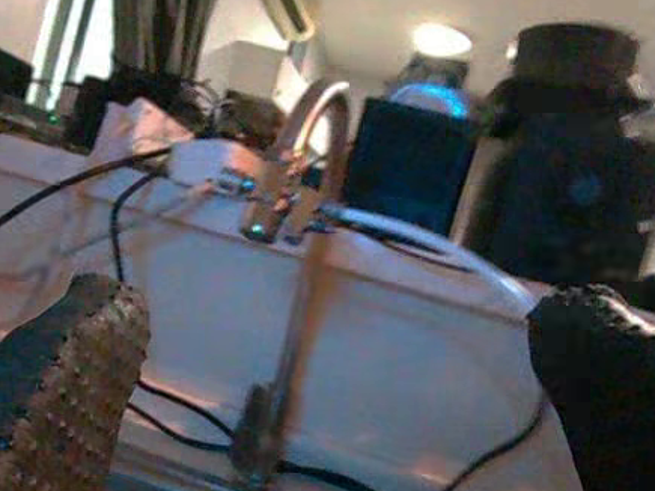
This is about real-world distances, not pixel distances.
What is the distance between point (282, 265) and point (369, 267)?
0.263 ft

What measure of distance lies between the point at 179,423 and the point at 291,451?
108 mm

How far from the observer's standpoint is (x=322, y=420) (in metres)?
0.561

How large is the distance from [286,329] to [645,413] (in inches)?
17.67

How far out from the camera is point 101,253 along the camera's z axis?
1.880 feet

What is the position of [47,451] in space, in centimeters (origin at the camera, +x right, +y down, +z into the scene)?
(-3.1, 2.3, 6.4)

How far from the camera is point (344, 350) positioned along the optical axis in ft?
1.807

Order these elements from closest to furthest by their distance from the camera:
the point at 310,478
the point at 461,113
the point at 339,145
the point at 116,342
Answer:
the point at 116,342 < the point at 339,145 < the point at 310,478 < the point at 461,113

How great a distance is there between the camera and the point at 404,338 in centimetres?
54.2

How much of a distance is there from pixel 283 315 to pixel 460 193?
23.0cm

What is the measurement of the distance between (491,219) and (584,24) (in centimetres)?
25.7

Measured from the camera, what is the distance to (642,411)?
0.078m

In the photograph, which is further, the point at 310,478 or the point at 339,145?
the point at 310,478

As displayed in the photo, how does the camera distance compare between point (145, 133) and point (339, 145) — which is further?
point (145, 133)

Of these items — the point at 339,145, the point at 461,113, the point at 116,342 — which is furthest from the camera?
the point at 461,113

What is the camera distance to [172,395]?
55.4 cm

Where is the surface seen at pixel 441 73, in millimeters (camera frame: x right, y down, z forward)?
(144, -218, 779)

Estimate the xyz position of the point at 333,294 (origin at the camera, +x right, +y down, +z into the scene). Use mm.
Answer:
(5, 45, 545)

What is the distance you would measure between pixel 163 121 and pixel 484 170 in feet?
1.123

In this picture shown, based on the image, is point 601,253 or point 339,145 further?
point 601,253

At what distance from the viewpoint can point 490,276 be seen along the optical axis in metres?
0.305

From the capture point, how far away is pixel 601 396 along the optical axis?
0.280ft

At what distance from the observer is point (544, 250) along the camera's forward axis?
564 mm
